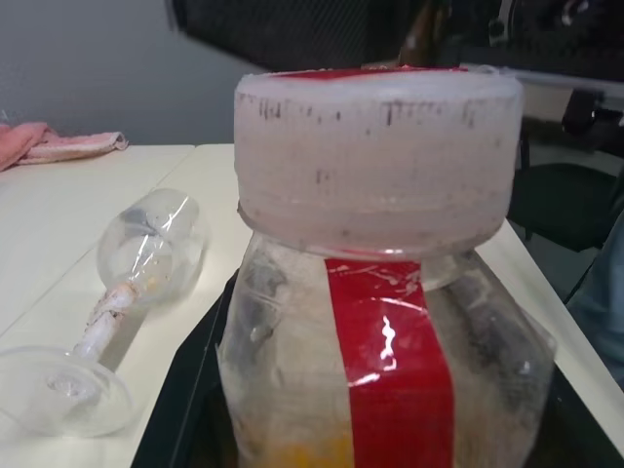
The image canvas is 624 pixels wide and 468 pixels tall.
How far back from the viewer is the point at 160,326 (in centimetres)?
27.0

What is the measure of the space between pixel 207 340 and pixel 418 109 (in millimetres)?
52

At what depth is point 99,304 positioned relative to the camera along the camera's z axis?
0.257m

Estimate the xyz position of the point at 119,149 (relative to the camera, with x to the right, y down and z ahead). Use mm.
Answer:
(-327, -150, 664)

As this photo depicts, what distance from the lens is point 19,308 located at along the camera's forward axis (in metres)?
0.300

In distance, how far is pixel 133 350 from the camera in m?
0.251

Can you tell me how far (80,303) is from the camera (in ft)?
0.986

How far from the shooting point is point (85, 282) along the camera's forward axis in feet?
1.067

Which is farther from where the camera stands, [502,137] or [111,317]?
[111,317]

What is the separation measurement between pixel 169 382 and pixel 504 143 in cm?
6.5

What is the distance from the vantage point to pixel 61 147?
2.022 feet

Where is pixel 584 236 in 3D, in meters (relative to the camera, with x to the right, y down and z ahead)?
(0.625, 0.000, 0.865)

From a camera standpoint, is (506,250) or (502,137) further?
(506,250)

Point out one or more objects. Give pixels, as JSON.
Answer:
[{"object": "wine glass", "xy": [117, 302]}]

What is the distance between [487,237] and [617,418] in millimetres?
215

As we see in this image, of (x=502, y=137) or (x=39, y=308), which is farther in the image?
(x=39, y=308)

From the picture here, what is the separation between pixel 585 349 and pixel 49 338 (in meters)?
0.359

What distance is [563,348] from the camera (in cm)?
24.5
